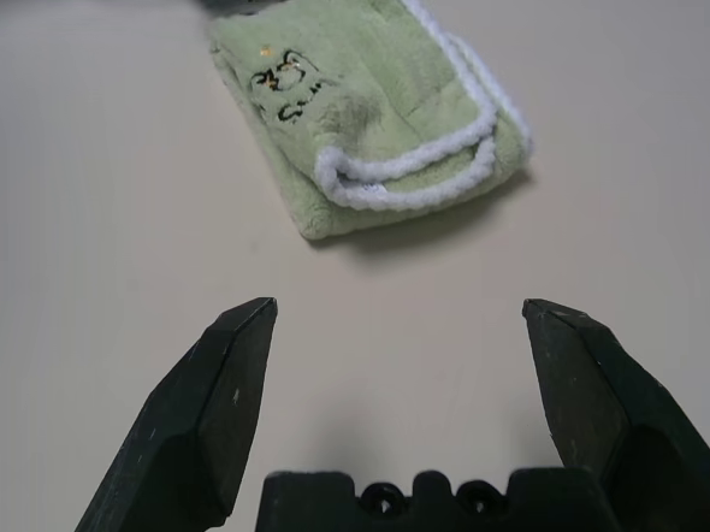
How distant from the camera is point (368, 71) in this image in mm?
250

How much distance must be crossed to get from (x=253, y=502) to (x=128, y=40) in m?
0.277

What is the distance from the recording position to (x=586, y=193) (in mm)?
255

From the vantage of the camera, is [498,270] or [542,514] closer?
[542,514]

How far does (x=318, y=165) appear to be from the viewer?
0.658ft

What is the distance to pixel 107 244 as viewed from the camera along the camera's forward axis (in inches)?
8.29

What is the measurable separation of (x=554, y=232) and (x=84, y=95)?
263 millimetres

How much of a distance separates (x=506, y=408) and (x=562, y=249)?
89mm

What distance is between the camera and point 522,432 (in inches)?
7.25

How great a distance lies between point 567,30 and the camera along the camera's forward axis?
339 millimetres

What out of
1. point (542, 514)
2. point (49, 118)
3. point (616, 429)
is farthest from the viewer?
point (49, 118)

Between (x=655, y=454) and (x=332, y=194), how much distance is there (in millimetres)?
153

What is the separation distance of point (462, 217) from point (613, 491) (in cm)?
16.9

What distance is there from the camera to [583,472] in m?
0.063

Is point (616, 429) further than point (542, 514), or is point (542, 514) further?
point (616, 429)

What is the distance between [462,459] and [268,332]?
0.333ft

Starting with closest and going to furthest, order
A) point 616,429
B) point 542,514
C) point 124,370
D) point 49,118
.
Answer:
1. point 542,514
2. point 616,429
3. point 124,370
4. point 49,118

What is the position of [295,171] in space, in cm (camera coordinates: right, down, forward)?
(-2.9, -4.7, 23.4)

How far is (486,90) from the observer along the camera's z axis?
9.63 inches

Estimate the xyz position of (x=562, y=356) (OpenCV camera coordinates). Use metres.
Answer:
(0.044, 0.020, 0.101)

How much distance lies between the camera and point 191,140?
250 millimetres

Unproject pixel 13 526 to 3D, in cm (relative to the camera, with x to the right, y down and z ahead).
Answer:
(-11.2, 8.5, 15.1)

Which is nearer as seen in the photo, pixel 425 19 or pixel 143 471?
pixel 143 471
